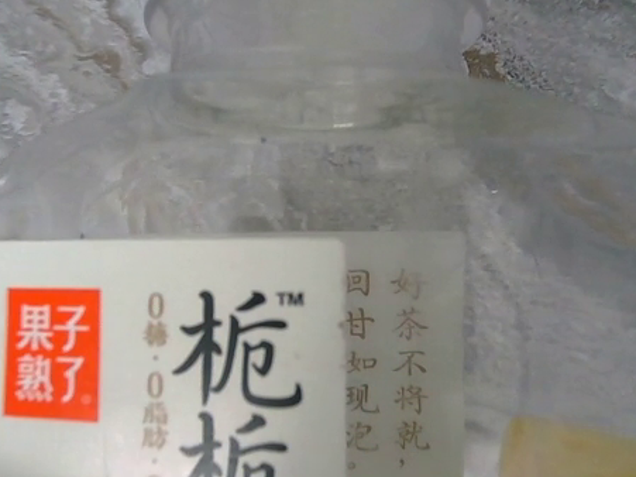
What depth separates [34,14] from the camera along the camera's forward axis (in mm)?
182

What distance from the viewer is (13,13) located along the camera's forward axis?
0.599 ft

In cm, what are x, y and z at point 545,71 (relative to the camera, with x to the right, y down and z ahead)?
(7.1, -5.2, 17.3)

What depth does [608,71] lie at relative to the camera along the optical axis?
0.172 metres

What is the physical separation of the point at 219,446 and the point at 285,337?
0.012 meters

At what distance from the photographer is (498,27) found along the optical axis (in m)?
0.176

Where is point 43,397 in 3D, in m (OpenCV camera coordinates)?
(-0.026, 0.015, 0.051)

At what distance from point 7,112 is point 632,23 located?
201mm

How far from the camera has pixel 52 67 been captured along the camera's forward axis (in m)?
0.179

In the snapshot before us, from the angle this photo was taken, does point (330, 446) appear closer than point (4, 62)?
Yes

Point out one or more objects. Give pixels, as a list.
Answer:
- clear white-labelled plastic bottle (306,263)

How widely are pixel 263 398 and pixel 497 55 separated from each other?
15.6cm

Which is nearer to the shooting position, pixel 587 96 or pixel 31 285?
pixel 31 285

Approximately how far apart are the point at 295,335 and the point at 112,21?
0.546 ft

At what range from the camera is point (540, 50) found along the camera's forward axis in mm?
174

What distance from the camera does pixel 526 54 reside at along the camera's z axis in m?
0.174

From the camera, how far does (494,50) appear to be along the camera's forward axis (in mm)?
174
